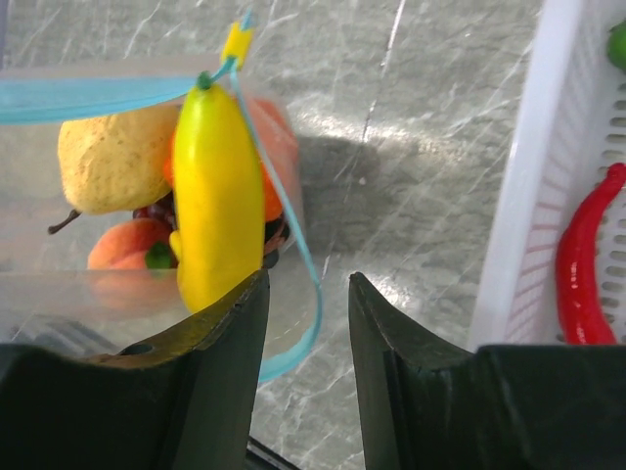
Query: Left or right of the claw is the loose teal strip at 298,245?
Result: Left, that's it.
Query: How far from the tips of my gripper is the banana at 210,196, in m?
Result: Around 0.048 m to the banana at 210,196.
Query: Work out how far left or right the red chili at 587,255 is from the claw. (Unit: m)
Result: That's 0.156 m to the right.
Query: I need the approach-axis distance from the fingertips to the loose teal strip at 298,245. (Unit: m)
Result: About 0.105 m along the axis.
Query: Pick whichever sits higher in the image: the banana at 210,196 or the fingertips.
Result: In the image, the banana at 210,196 appears higher than the fingertips.
